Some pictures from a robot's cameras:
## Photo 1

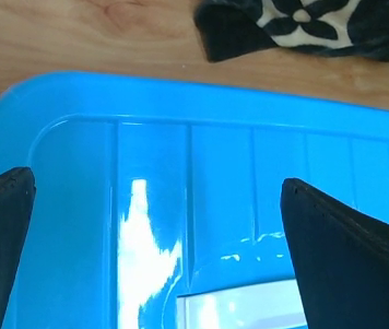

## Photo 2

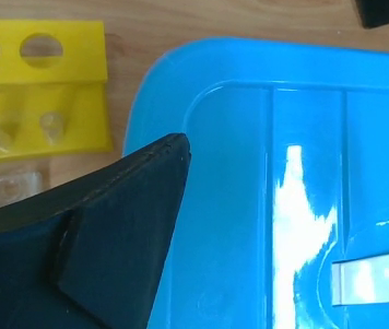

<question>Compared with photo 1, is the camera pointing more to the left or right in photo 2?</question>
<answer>left</answer>
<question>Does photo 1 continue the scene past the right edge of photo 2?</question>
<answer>yes</answer>
